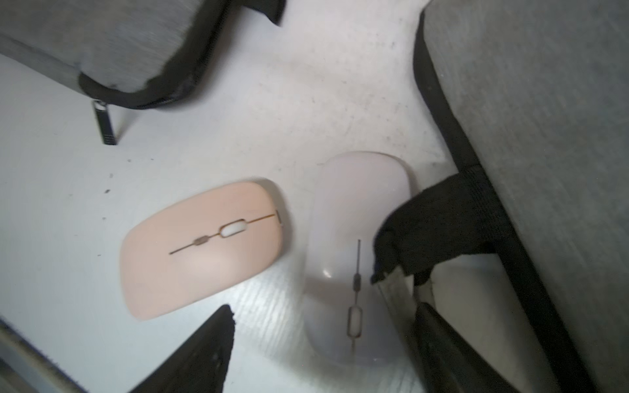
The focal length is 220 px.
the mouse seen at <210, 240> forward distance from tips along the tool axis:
0.05 meters
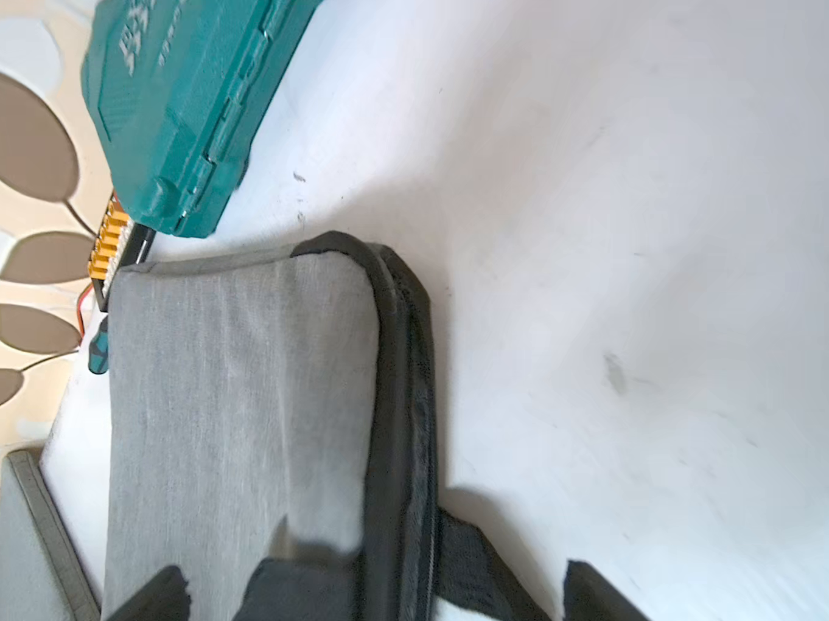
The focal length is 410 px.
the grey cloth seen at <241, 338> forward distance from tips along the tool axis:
0.15 meters
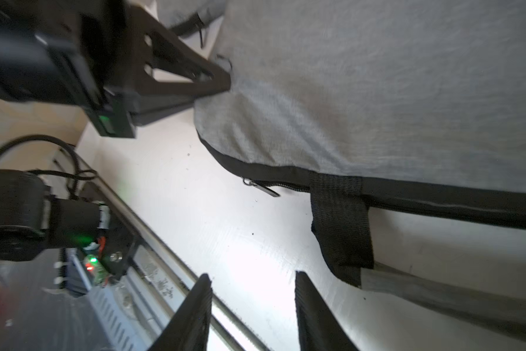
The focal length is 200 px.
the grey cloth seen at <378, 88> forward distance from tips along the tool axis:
0.10 meters
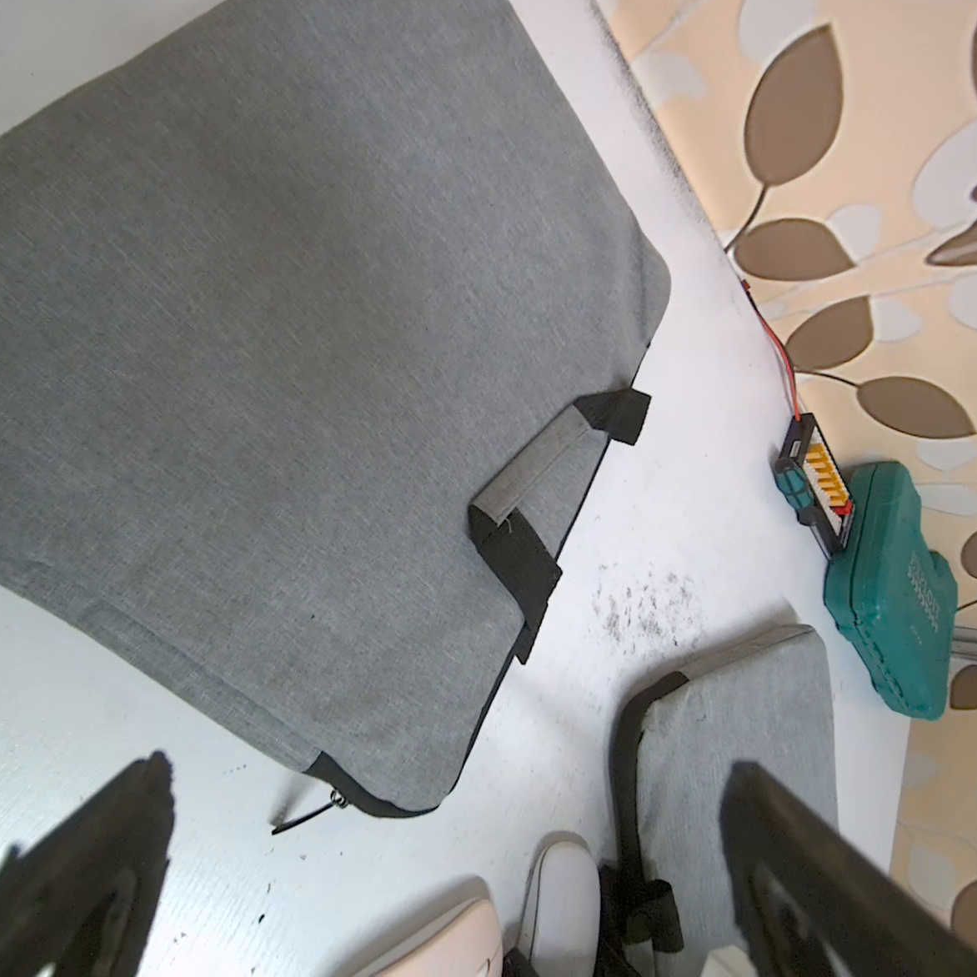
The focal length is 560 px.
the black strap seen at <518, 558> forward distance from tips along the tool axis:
0.18 meters
